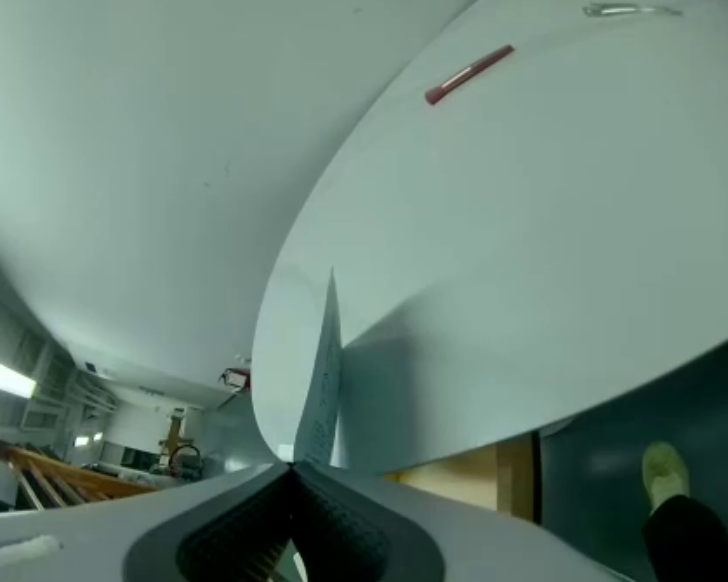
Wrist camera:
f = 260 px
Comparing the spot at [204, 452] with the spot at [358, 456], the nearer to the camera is the spot at [358, 456].
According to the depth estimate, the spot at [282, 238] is 76.4 centimetres from the camera.
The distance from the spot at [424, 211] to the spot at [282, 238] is 59.5 centimetres.
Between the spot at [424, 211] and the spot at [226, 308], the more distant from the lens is the spot at [226, 308].
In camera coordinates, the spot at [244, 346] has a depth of 138.3 centimetres.
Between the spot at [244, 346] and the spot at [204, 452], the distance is 263.6 centimetres.
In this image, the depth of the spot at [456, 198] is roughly 22.9 centimetres.
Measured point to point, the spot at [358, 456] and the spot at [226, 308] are 106.9 centimetres apart.
